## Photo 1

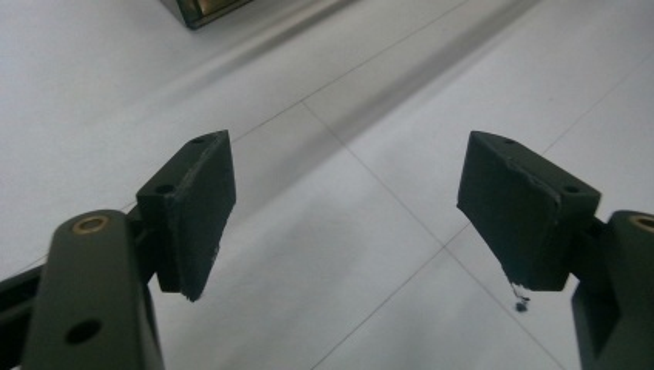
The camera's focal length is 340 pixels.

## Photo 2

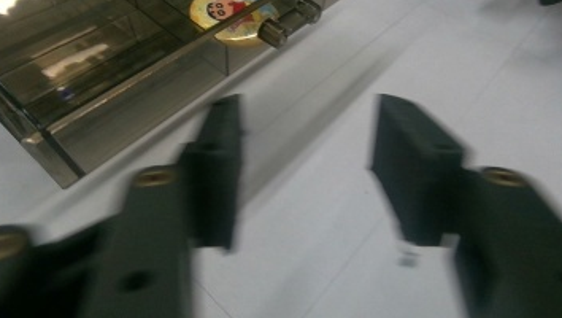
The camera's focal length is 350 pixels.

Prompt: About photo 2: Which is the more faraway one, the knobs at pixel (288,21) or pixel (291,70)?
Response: pixel (291,70)

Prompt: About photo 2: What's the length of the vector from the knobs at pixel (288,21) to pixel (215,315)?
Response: approx. 14.0 centimetres

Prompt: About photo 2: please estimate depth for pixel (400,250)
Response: approx. 18.2 centimetres

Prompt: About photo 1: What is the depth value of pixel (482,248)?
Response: approx. 13.2 centimetres

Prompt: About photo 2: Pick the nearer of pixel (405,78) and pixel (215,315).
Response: pixel (215,315)

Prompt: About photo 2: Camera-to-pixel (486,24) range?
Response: approx. 30.1 centimetres

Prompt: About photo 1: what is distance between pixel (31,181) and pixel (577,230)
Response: approx. 19.0 centimetres

